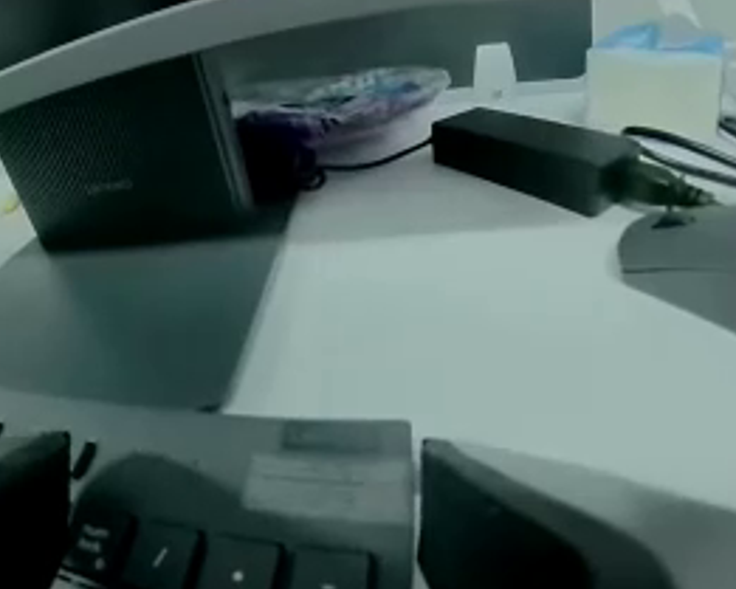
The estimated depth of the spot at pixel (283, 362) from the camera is 0.170m.
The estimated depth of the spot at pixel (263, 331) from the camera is 0.185m.
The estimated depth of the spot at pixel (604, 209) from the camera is 0.238m.
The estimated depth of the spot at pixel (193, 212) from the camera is 0.230m.
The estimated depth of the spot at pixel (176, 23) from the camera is 0.105m.
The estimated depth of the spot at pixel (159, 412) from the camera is 0.121m.
